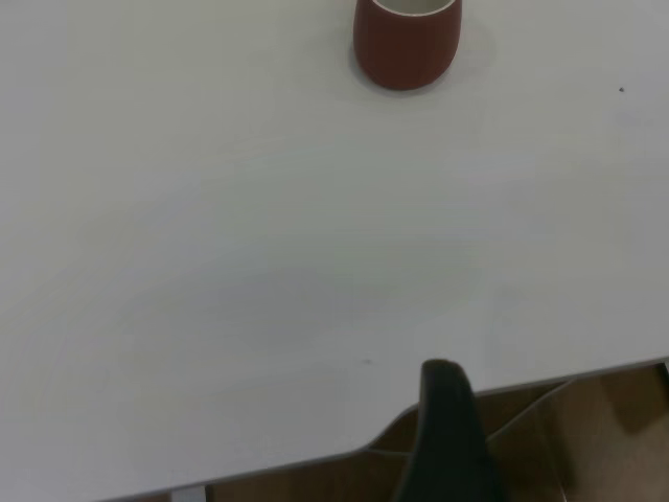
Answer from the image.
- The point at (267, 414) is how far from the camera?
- 18.4 inches
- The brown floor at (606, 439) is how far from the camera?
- 54.1 inches
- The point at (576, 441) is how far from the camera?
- 54.1 inches
